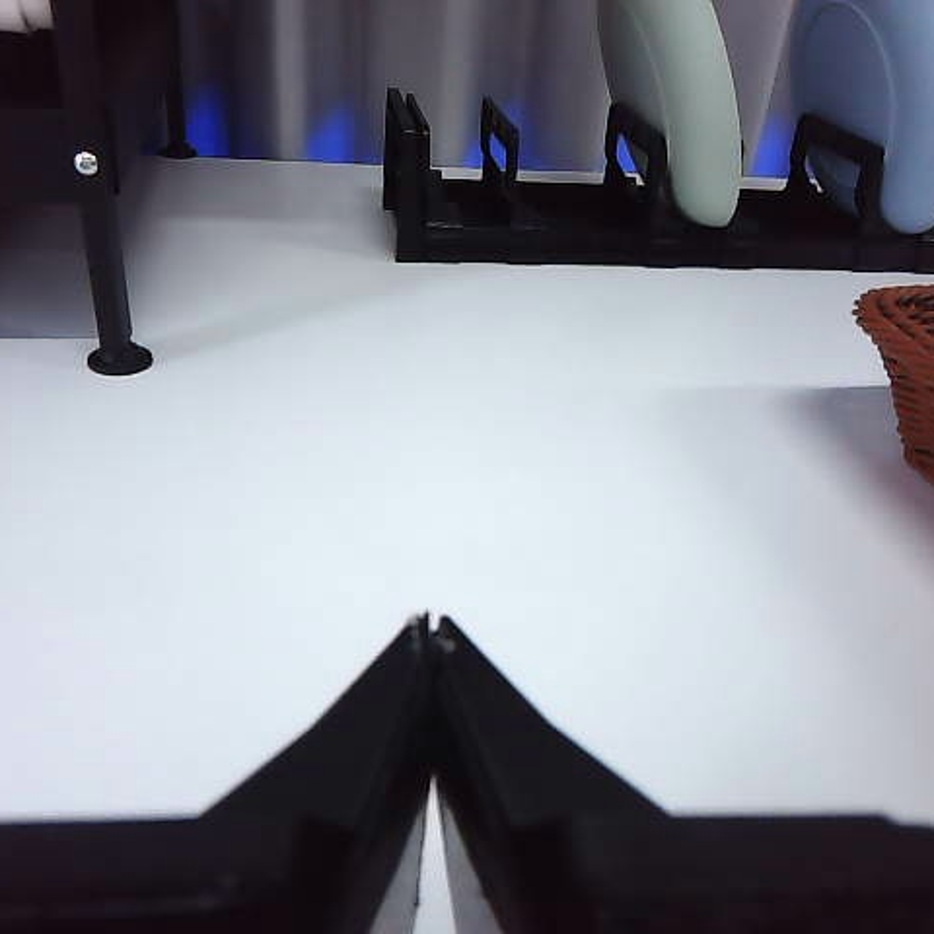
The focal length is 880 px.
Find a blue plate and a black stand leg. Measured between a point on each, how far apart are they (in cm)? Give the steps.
Blue plate: pixel (886, 69), depth ≈ 51.2 cm
Black stand leg: pixel (119, 359), depth ≈ 39.6 cm
Gap in the image plane ≈ 44.1 cm
Depth gap = 51.2 - 39.6 = 11.6 cm
Total distance = √(gap in the image plane² + depth gap²) = √(44.1² + 11.6²) = 45.6 cm
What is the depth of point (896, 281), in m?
0.581
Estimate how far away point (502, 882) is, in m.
0.076
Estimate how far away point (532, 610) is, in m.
0.289
